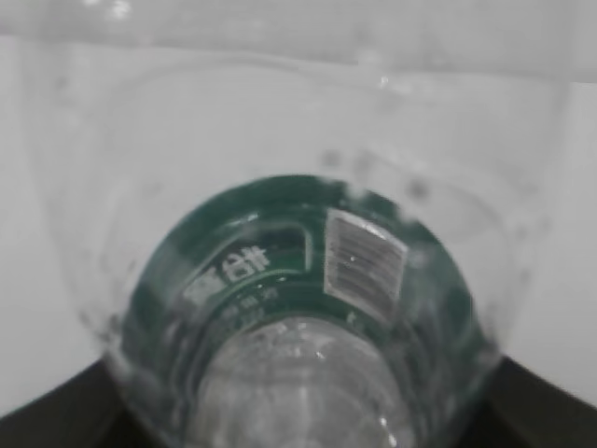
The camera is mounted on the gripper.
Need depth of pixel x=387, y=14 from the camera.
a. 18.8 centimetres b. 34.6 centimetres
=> b
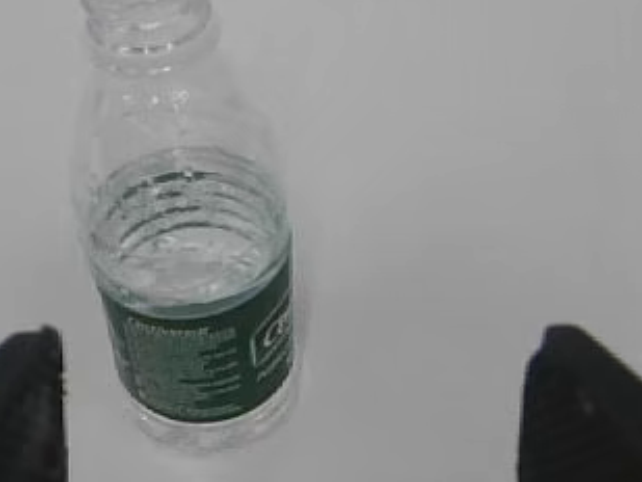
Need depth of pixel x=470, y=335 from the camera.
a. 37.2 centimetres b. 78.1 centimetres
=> a
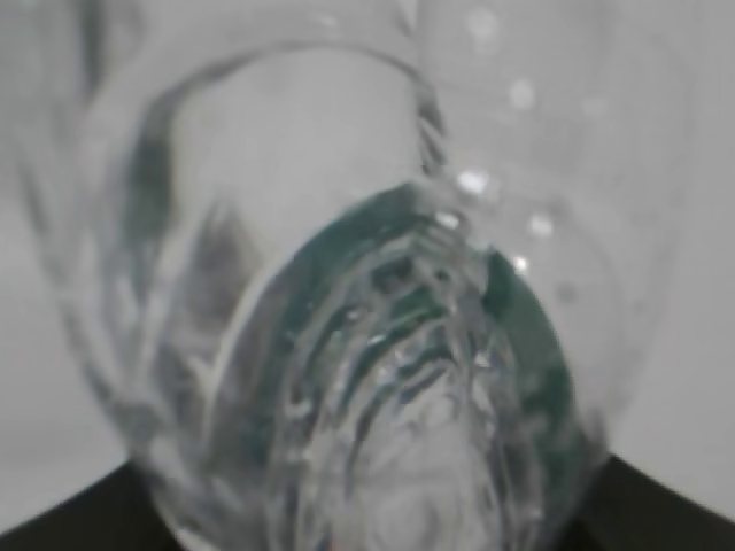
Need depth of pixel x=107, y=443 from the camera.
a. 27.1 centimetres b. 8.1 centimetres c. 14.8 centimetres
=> a
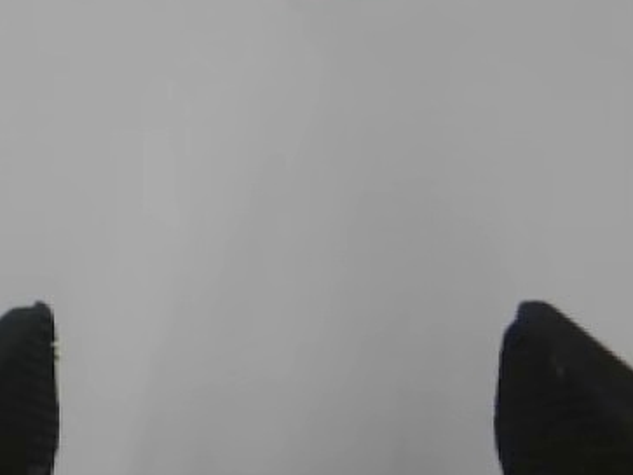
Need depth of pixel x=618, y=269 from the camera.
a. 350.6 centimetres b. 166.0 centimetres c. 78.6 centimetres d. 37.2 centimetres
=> d
